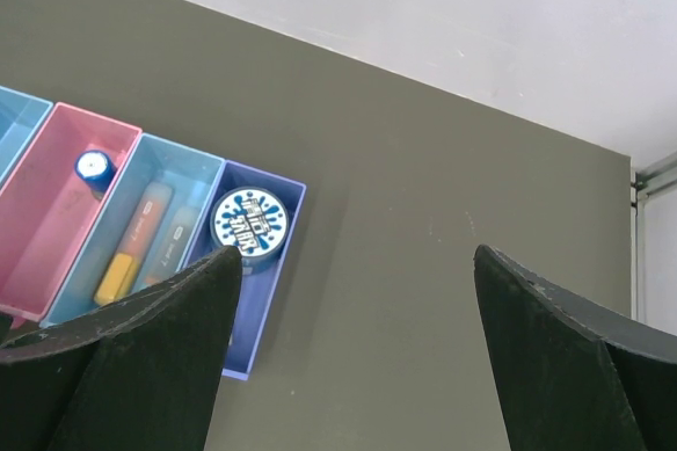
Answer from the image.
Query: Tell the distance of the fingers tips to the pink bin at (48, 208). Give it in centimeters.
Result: 38.8
